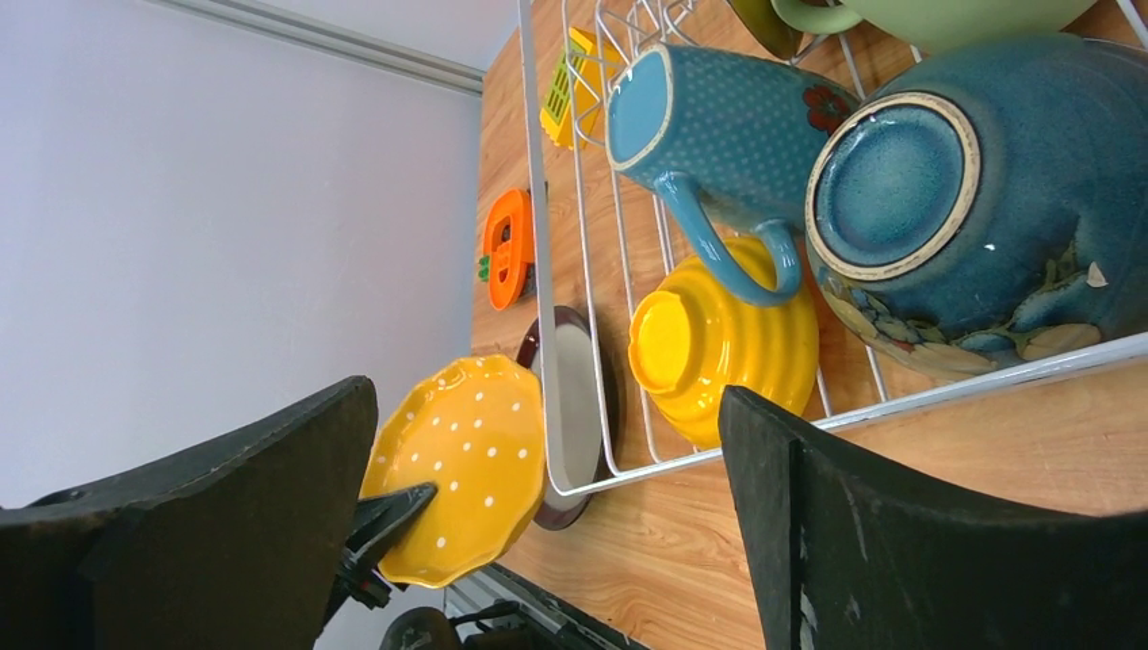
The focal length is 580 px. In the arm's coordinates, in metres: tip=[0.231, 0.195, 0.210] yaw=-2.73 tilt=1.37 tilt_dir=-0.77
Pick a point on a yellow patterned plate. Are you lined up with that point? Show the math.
Yellow patterned plate: pixel (460, 436)
Where the gripper would land if lowered vertically: (978, 420)
Gap right in the image: about -0.349 m
Gap up in the image: about 0.012 m (as if seen from straight overhead; perspective puts the point's pixel below the landing spot)
Image right, in the arm's axes = (cos(yaw), sin(yaw)) = (cos(-2.73), sin(-2.73)) = (-0.916, -0.400)
Image up, in the arm's axes = (-sin(yaw), cos(yaw)) = (0.400, -0.916)
Move = gap right * image right + gap up * image up = -0.349 * (-0.916, -0.400) + 0.012 * (0.400, -0.916) = (0.324, 0.129) m
Target = tip + move = (0.231, 0.195) + (0.324, 0.129) = (0.555, 0.324) m
Distance to move = sqrt(0.324^2 + 0.129^2) = 0.349 m
Lined up (within 0.02 m)? 0.349 >= 0.02, so no
